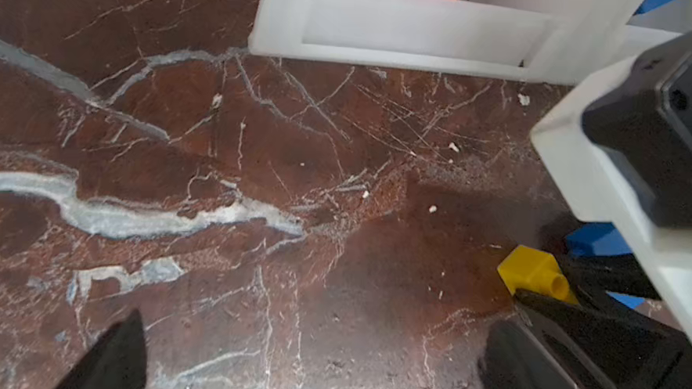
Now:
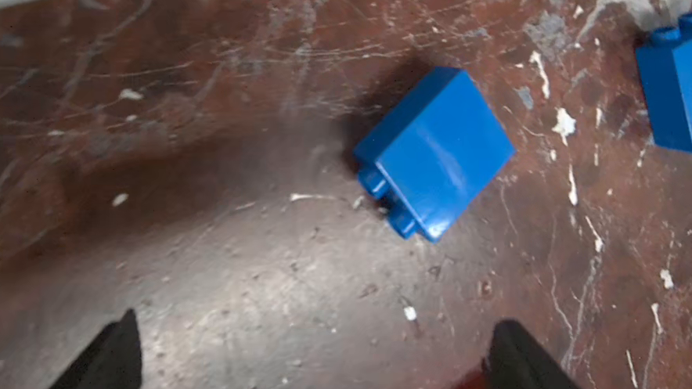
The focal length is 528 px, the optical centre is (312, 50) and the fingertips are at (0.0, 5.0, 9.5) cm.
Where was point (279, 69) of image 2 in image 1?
[532, 165]
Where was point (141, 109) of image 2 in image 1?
[456, 158]
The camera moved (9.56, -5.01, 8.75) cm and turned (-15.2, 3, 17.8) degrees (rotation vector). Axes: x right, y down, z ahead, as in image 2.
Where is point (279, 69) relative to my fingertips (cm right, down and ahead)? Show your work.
Match in image 1: (532, 165)
Lens distortion: small
With the camera's turn undone = (532, 165) rotated by (15.2, -3, -17.8) degrees = (502, -42)
Parallax in x = 502 - 279 = 223 px
Pixels from centre = 502 - 312 = 190 px
Depth = (focal length * move right - pixels from centre * move ahead) / parallax = (528 * 9.56 - 190 * 8.75) / 223 = (5047.68 - 1662.5) / 223 = 3385.18 / 223 = 15.2 cm
Right of the camera = (x - centre x) * depth / focal length = (279 - 312) * 15.2 / 528 = -0.9 cm
Down from the camera = (y - centre y) * depth / focal length = (69 - 50) * 15.2 / 528 = 0.5 cm
Offset = (right, down, depth) - fingertips = (-0.9, 0.5, 15.2) - (0.0, 5.0, 9.5) = (-0.9, -4.5, 5.7) cm
Would closing now pinch that exact spot? no
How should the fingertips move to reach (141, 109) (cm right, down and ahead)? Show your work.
Match in image 1: (456, 158)
Lens distortion: small
With the camera's turn undone = (456, 158) rotated by (15.2, -3, -17.8) degrees = (430, -26)
Parallax in x = 430 - 141 = 289 px
Pixels from centre = 430 - 312 = 118 px
Depth = (focal length * move right - pixels from centre * move ahead) / parallax = (528 * 9.56 - 118 * 8.75) / 289 = (5047.68 - 1032.5) / 289 = 4015.18 / 289 = 13.9 cm
Right of the camera = (x - centre x) * depth / focal length = (141 - 312) * 13.9 / 528 = -4.5 cm
Down from the camera = (y - centre y) * depth / focal length = (109 - 50) * 13.9 / 528 = 1.6 cm
Offset = (right, down, depth) - fingertips = (-4.5, 1.6, 13.9) - (0.0, 5.0, 9.5) = (-4.5, -3.4, 4.4) cm
Would closing now pinch that exact spot? no
